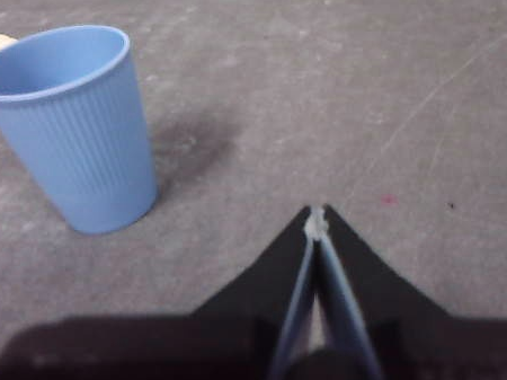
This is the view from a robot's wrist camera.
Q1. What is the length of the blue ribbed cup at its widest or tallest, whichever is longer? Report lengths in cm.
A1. Approx. 12.2 cm

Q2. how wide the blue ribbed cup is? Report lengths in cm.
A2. Approx. 7.2 cm

